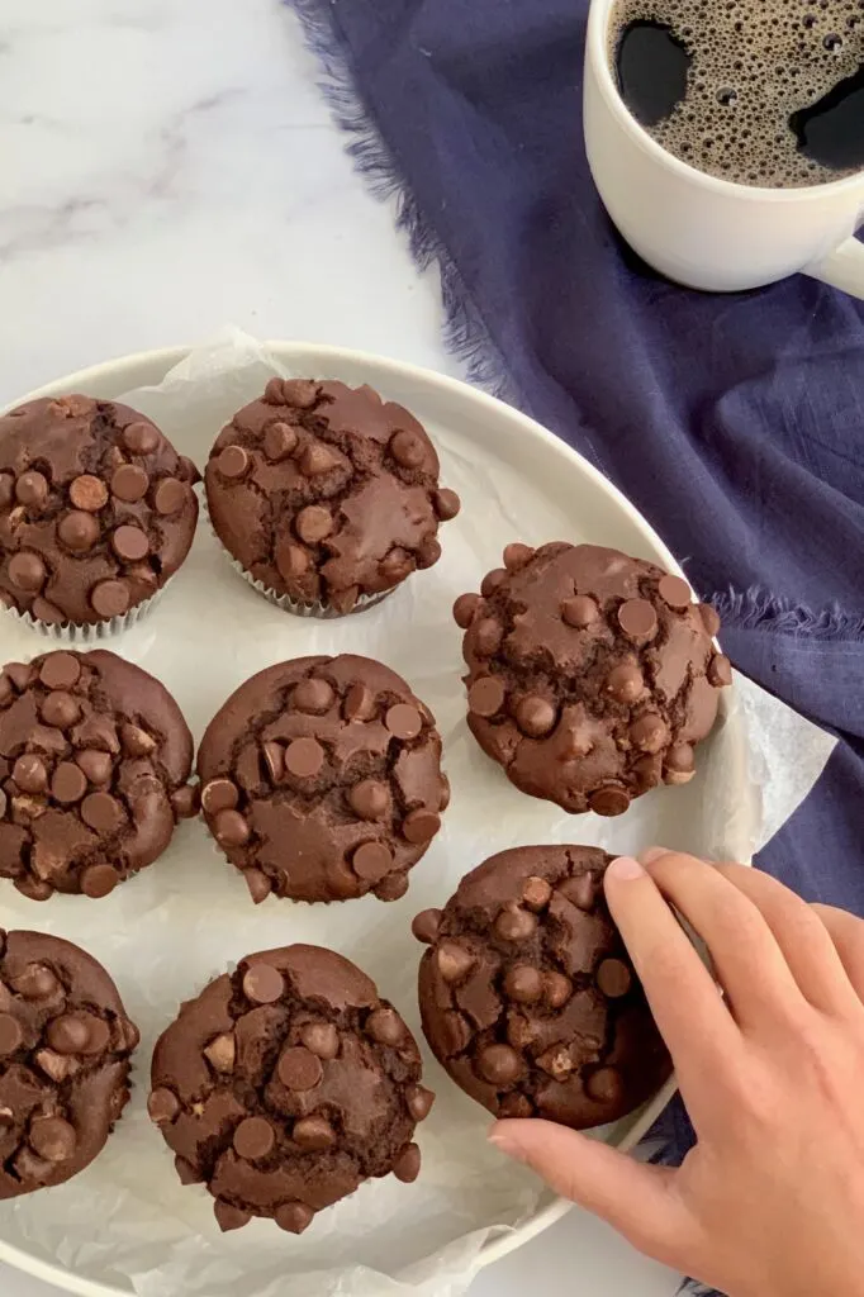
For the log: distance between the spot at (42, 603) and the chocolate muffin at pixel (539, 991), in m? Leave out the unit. 0.167
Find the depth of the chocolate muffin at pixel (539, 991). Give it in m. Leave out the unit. 0.493
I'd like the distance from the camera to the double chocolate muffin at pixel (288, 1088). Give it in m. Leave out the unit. 0.486
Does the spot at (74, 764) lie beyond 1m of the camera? No
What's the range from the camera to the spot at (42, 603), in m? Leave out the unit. 0.524
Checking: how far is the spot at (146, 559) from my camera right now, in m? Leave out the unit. 0.528
